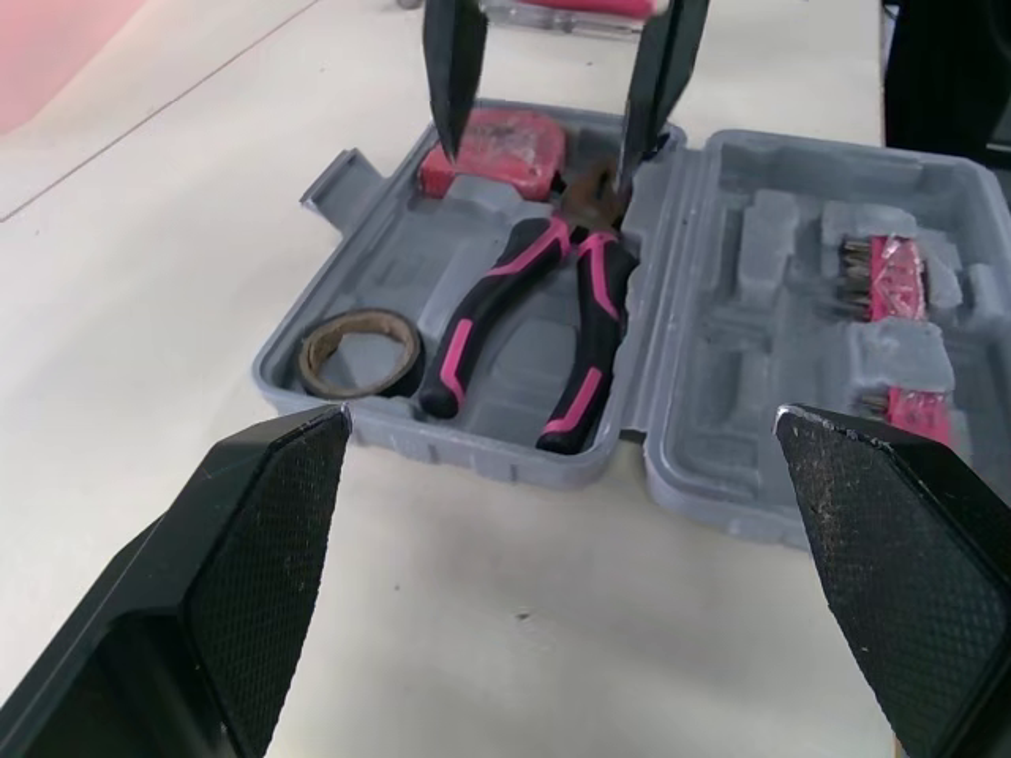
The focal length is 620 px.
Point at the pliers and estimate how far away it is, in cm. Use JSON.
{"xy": [585, 221], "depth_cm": 25.5}
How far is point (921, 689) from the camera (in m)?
0.066
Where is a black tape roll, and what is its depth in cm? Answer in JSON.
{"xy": [321, 340], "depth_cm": 21.9}
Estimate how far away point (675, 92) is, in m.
0.196
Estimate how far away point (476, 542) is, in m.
0.177
